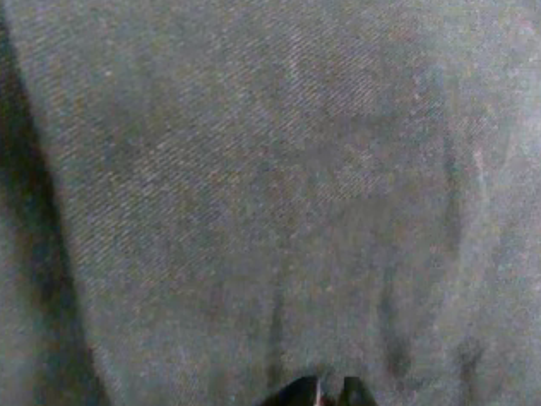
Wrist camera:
distance between the spot at 463,394 and the spot at 528,59 (centimeters) = 7.9
lens-to-spot at 45,281 distance (centimeters) = 8.4
real distance the spot at 214,388 to the spot at 531,345 (centimeters) = 7.6
